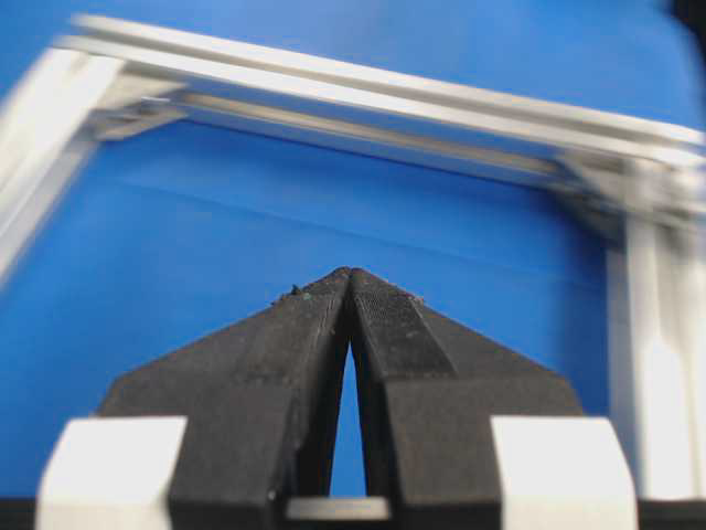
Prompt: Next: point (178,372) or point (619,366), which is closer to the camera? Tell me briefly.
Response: Point (178,372), I think.

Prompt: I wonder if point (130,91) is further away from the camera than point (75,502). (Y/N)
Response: Y

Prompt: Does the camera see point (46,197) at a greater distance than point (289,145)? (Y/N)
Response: N

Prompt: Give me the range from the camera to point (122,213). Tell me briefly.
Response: The depth is 11.7 inches.

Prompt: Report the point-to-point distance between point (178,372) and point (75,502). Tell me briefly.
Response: roughly 0.8 inches

